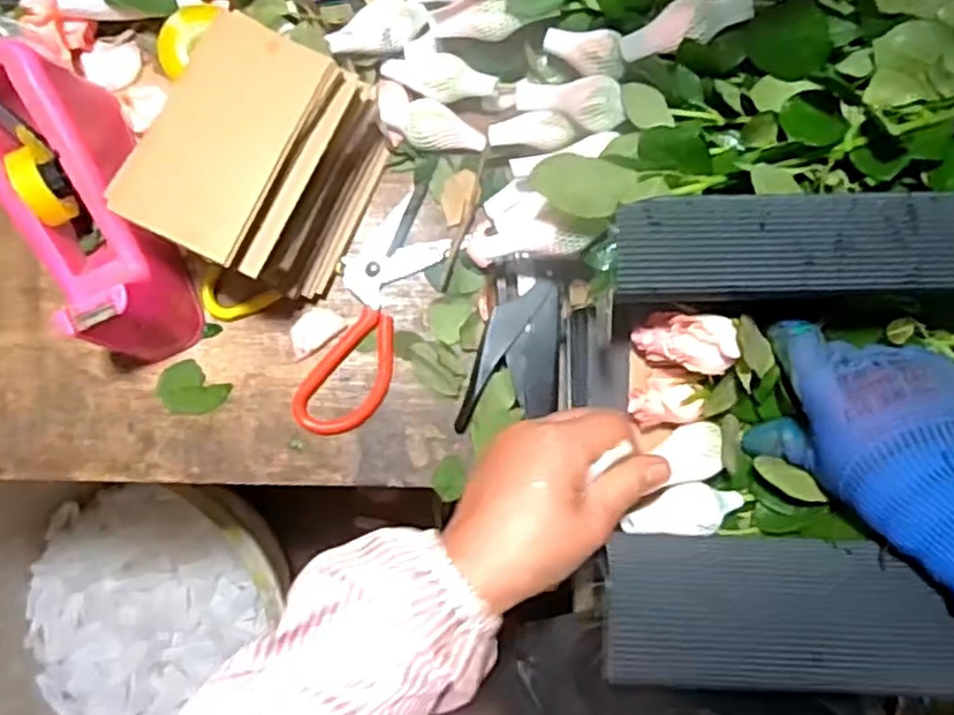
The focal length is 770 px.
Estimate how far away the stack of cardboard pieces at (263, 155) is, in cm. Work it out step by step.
Opposite edges: (161, 108), (366, 210)
True size ≈ 15.1 cm
Size in pixels = √((366 − 161)² + (210 − 108)²) = 229 px
Distance from the camera = focal length × true size ÷ size in pixels = 770 × 15.1 ÷ 229 = 50.8 cm
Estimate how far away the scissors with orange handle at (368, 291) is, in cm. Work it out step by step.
Opposite edges: (416, 189), (311, 431)
True size ≈ 19.2 cm
Size in pixels = √((416 − 311)² + (431 − 189)²) = 264 px
Distance from the camera = focal length × true size ÷ size in pixels = 770 × 19.2 ÷ 264 = 56.0 cm
